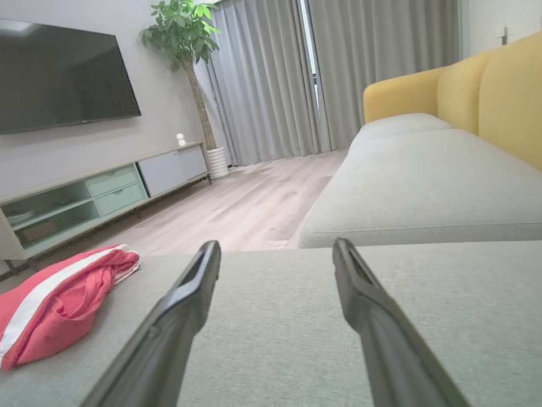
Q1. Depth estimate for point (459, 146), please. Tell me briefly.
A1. Somewhere near 0.93 meters.

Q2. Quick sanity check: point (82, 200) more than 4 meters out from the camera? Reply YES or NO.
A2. NO.

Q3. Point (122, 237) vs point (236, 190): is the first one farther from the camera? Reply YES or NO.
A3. NO.

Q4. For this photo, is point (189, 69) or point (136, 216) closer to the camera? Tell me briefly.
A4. Point (136, 216) is in front.

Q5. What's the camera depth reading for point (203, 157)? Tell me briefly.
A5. Estimated at 3.11 meters.

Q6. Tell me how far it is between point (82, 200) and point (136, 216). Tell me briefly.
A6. Roughly 0.65 meters in a straight line.

